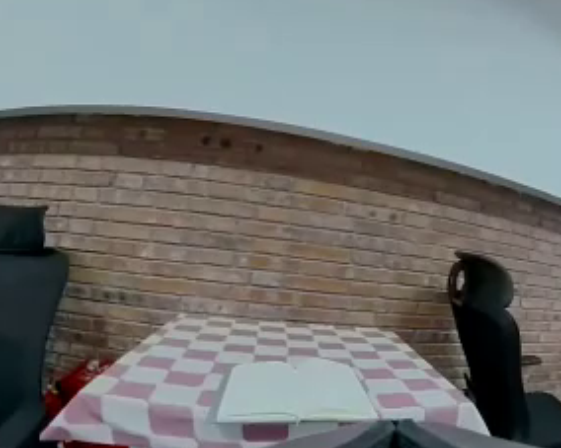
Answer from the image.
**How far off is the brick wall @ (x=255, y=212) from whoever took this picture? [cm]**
Its depth is about 111.5cm.

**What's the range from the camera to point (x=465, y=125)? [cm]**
Estimated at 96.9cm.

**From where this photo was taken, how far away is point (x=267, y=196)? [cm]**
Maybe 111.5cm.

